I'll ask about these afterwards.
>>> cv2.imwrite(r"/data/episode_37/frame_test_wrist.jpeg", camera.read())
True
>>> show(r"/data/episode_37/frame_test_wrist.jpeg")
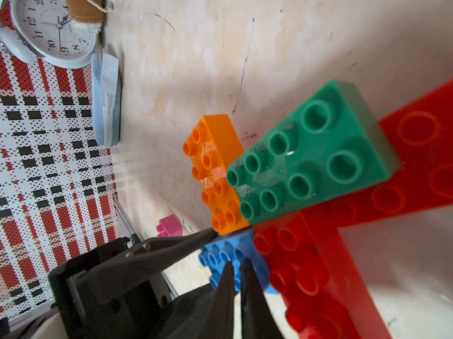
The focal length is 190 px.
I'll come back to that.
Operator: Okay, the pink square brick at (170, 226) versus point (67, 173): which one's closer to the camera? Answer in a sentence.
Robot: It looks like the pink square brick at (170, 226) is nearer.
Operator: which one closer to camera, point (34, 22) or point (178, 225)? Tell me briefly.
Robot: Should be point (178, 225).
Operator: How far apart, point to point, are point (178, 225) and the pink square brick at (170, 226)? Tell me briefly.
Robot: Around 1.0 cm, point to point.
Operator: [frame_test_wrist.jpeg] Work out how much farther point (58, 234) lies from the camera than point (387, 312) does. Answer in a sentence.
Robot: Depth difference is 49.9 cm.
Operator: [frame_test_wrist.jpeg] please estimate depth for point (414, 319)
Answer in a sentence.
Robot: That's 8.4 cm.
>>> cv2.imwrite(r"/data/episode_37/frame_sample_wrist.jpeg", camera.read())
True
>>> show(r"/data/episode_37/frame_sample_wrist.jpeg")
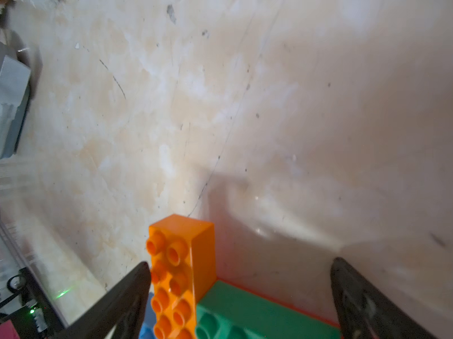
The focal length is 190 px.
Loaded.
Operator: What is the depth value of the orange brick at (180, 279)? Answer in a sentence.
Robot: It's roughly 9.9 cm from the lens.
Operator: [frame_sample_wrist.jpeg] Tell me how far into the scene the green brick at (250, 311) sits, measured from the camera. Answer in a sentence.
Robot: It's about 9.9 cm away.
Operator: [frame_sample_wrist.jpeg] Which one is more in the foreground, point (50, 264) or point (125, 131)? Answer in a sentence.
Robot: Point (125, 131) is closest.
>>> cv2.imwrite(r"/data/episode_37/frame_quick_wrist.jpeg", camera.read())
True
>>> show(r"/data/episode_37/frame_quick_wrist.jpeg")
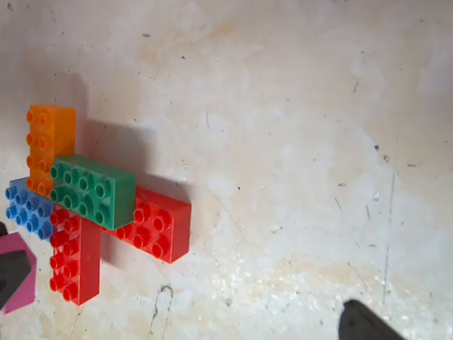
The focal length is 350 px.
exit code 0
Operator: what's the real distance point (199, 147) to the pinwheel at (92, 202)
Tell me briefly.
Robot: roughly 7.7 cm
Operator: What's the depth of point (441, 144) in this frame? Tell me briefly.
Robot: 16.3 cm, roughly.
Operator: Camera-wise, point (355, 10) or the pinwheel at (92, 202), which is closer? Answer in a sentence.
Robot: I'd say point (355, 10).
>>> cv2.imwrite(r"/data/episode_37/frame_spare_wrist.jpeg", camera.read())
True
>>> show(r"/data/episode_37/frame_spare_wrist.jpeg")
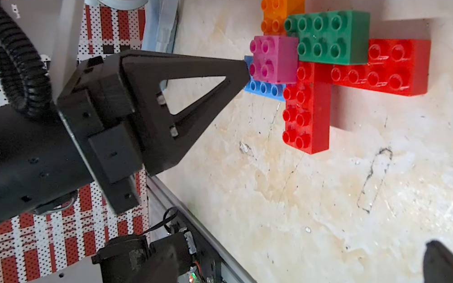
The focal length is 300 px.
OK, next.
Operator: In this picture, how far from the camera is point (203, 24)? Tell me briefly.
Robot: Estimated at 43.6 cm.
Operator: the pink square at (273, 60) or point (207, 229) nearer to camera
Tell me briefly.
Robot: The pink square at (273, 60), I think.
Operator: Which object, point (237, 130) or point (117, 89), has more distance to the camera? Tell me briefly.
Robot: point (237, 130)
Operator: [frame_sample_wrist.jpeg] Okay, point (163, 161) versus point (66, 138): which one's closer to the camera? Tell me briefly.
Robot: Point (163, 161), it seems.
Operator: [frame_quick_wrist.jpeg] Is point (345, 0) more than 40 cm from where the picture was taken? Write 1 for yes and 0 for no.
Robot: 0
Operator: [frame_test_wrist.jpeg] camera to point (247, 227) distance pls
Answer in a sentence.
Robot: It's roughly 10.3 cm from the lens.
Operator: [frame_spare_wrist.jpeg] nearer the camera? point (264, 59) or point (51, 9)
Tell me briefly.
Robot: Point (51, 9), by the look of it.
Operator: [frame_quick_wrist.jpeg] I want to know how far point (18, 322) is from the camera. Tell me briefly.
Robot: 37.1 cm.
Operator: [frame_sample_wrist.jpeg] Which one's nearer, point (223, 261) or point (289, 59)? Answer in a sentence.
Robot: It looks like point (289, 59) is nearer.
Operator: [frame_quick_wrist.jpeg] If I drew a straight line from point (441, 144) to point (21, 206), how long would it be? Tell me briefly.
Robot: Estimated: 27.2 cm.
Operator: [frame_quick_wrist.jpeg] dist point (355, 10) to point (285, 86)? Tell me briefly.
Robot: Roughly 4.4 cm in a straight line.
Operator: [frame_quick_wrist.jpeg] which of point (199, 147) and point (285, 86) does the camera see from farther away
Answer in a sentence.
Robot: It would be point (199, 147).
